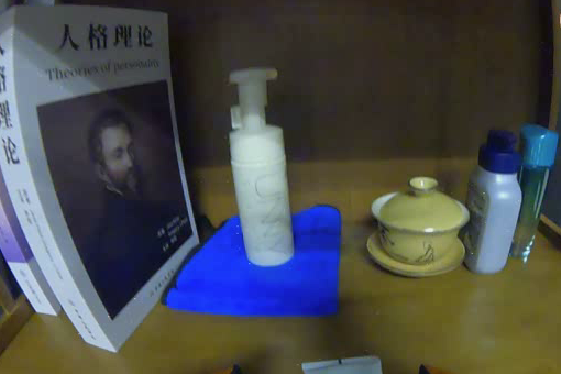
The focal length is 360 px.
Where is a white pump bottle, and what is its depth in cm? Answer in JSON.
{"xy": [261, 171], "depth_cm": 26.0}
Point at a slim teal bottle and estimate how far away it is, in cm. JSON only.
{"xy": [534, 187], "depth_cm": 28.4}
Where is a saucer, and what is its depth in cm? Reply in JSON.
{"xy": [418, 270], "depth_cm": 28.9}
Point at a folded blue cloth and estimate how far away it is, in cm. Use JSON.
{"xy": [263, 277], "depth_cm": 27.3}
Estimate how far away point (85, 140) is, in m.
0.18
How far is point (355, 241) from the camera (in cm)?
36.0
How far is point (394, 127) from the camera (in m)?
0.36
